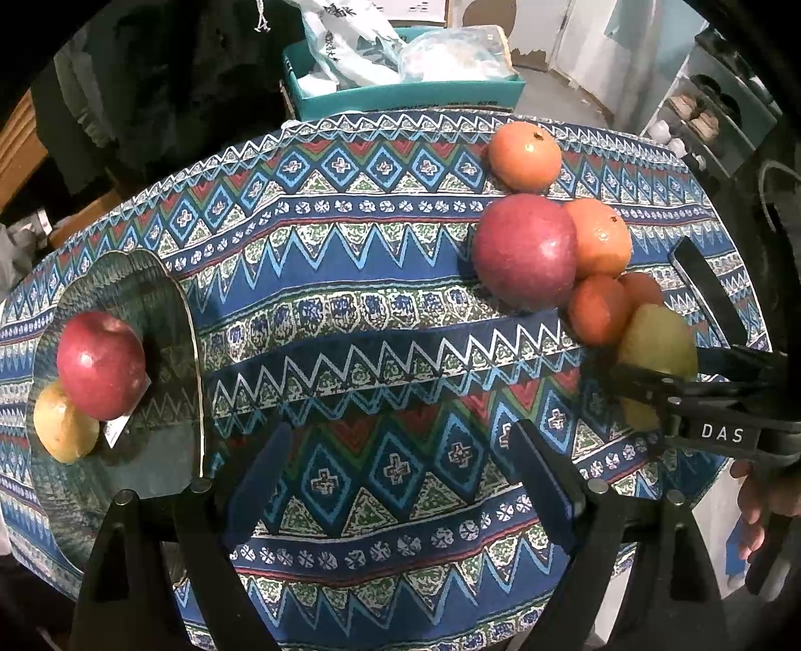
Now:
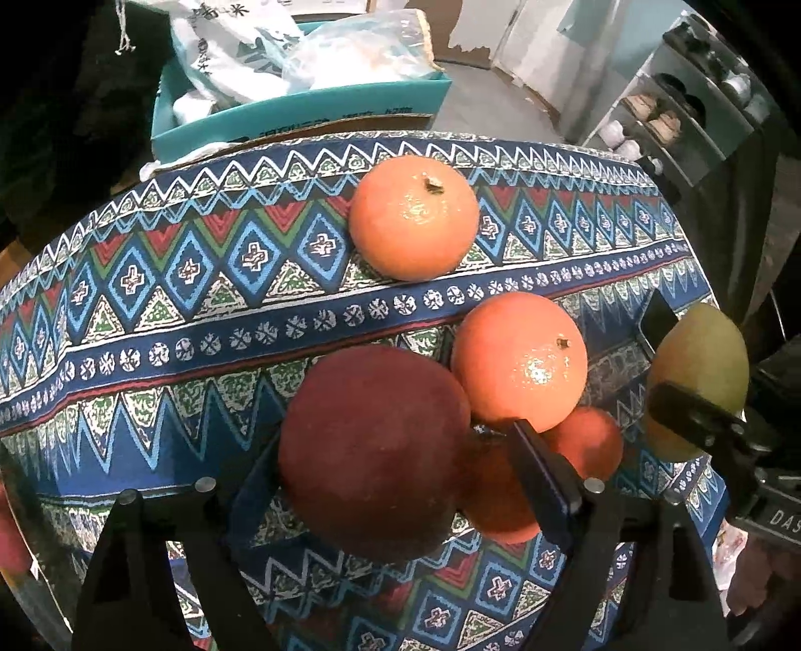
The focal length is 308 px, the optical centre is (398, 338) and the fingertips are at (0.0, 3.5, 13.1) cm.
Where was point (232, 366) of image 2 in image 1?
[421, 219]
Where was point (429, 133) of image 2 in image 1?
[523, 115]
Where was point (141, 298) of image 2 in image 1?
[349, 176]
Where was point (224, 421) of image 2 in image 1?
[417, 247]
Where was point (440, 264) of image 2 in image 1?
[543, 180]
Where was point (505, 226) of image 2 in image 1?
[575, 176]
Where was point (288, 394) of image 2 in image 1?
[458, 239]
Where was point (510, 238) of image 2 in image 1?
[578, 184]
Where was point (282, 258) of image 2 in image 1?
[445, 171]
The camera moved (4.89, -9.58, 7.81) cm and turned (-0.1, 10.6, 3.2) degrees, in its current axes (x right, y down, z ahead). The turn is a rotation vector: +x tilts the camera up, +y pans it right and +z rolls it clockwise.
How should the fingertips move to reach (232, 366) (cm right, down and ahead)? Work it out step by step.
In image 1: (421, 219)
Lens distortion: too large to triangulate
Depth ≈ 12.4 cm
Right of the camera ≈ -7.5 cm
Down from the camera ≈ 1.3 cm
From the fingertips = (right, down, depth) − fingertips = (-7.5, 1.3, 12.4) − (0.0, 3.5, 13.1) = (-7.5, -2.2, -0.7) cm
Would closing now pinch that exact spot? no
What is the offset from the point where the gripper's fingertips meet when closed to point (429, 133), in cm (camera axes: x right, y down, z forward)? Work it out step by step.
In image 1: (523, 115)
Lens distortion: too large to triangulate
Depth ≈ 18.0 cm
Right of the camera ≈ 2.2 cm
Down from the camera ≈ -14.3 cm
From the fingertips = (right, down, depth) − fingertips = (2.2, -14.3, 18.0) − (0.0, 3.5, 13.1) = (2.2, -17.8, 4.9) cm
Would closing now pinch that exact spot? no
